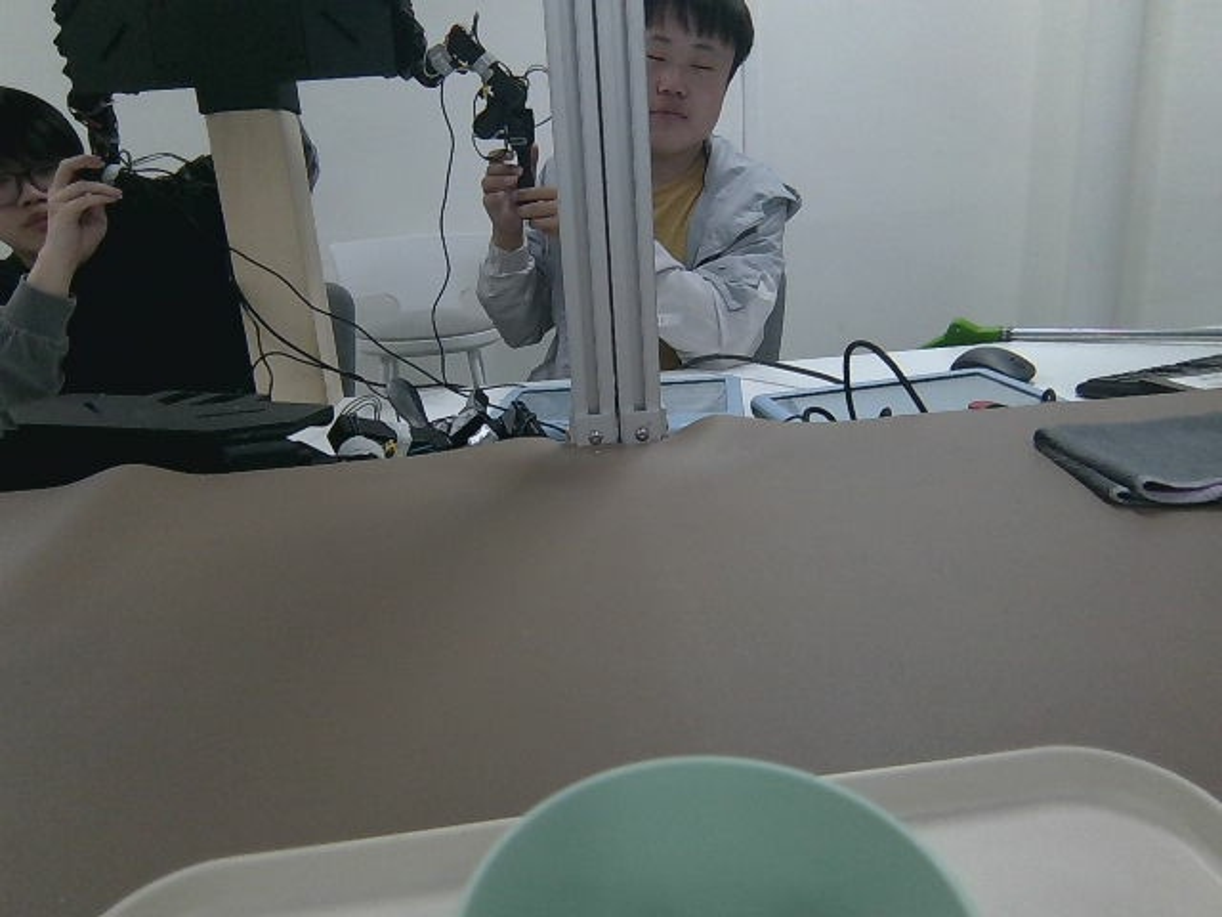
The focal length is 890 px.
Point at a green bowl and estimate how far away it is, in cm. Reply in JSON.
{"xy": [669, 835], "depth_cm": 20.1}
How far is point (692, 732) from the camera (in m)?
0.311
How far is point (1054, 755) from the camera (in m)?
0.265
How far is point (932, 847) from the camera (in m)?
0.249
